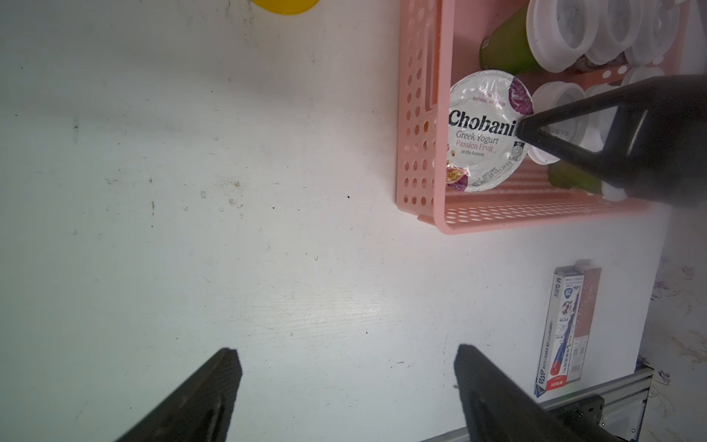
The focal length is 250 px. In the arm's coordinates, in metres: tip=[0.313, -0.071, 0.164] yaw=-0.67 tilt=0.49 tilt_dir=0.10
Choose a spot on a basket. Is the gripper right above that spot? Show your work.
Basket: pixel (445, 28)
Going straight down, the gripper lands at: (292, 252)
Gap right in the image ≈ 0.102 m
Gap up in the image ≈ 0.163 m
Image right, in the arm's axes = (cos(yaw), sin(yaw)) = (cos(-0.67), sin(-0.67)) = (0.784, -0.621)
Image up, in the arm's axes = (-sin(yaw), cos(yaw)) = (0.621, 0.784)
Move = gap right × image right + gap up × image up = 0.102 × (0.784, -0.621) + 0.163 × (0.621, 0.784) = (0.181, 0.064) m
New position = tip + move = (0.313, -0.071) + (0.181, 0.064) = (0.494, -0.007) m
Length of the move = √(0.181² + 0.064²) = 0.192 m
Lined up (within 0.02 m)? 0.192 ≥ 0.02, so no
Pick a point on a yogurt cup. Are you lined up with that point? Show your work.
Yogurt cup: pixel (546, 35)
Going straight down, the gripper lands at: (292, 252)
Gap right in the image ≈ 0.204 m
Gap up in the image ≈ 0.176 m
Image right, in the arm's axes = (cos(yaw), sin(yaw)) = (cos(-0.67), sin(-0.67)) = (0.784, -0.621)
Image up, in the arm's axes = (-sin(yaw), cos(yaw)) = (0.621, 0.784)
Move = gap right × image right + gap up × image up = 0.204 × (0.784, -0.621) + 0.176 × (0.621, 0.784) = (0.269, 0.011) m
New position = tip + move = (0.313, -0.071) + (0.269, 0.011) = (0.582, -0.060) m
Length of the move = √(0.269² + 0.011²) = 0.269 m
Lined up (within 0.02 m)? 0.269 ≥ 0.02, so no
